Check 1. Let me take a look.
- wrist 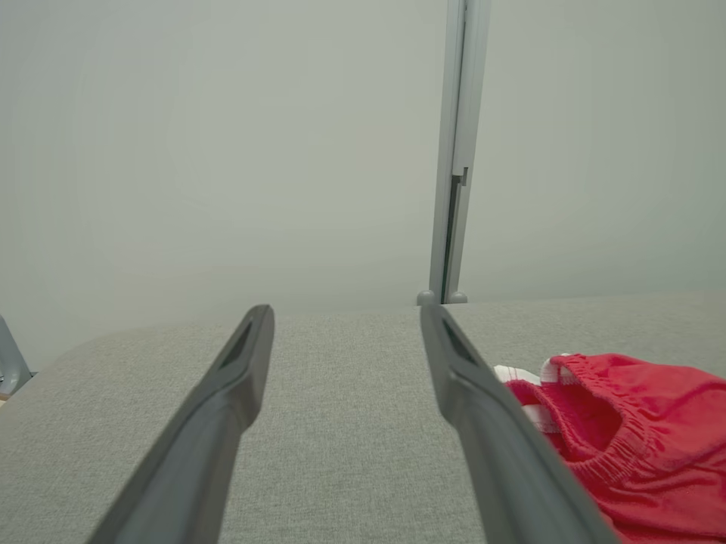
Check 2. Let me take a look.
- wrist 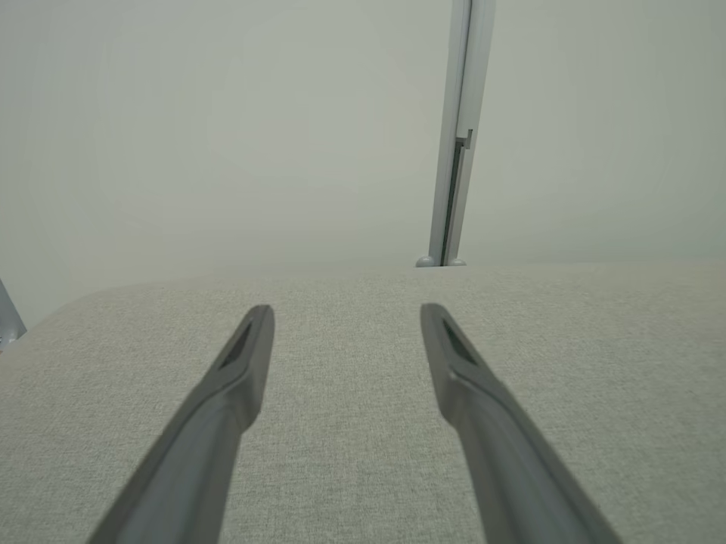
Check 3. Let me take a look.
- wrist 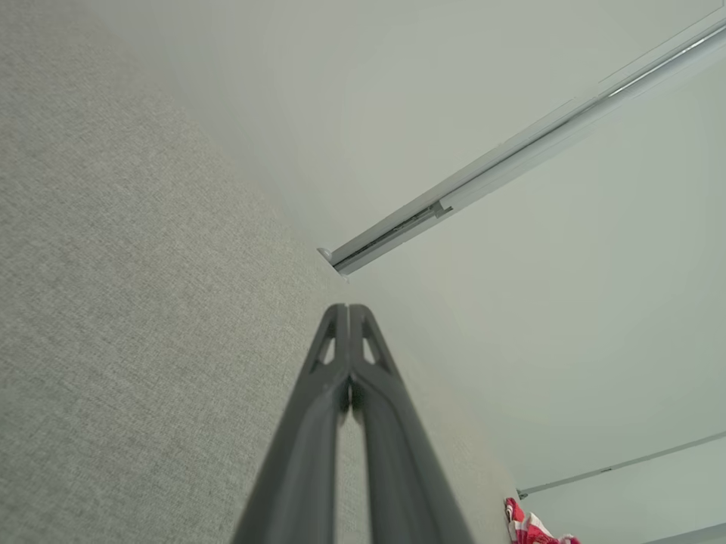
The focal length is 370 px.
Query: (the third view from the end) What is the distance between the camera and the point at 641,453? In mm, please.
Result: approximately 199 mm
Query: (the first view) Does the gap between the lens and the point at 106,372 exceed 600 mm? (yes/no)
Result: no
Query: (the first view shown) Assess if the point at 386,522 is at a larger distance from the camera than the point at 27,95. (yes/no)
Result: no
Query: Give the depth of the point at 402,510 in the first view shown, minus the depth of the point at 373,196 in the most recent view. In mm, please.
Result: -514 mm
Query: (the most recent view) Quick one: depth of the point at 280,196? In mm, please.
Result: approximately 747 mm
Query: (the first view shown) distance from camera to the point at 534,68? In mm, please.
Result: approximately 660 mm
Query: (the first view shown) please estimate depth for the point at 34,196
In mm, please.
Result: approximately 696 mm
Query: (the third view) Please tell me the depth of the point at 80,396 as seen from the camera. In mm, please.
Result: approximately 153 mm
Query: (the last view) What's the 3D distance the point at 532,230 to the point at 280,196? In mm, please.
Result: approximately 513 mm
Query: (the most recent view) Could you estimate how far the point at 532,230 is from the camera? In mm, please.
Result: approximately 752 mm
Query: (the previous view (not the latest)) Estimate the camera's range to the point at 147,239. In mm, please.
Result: approximately 772 mm
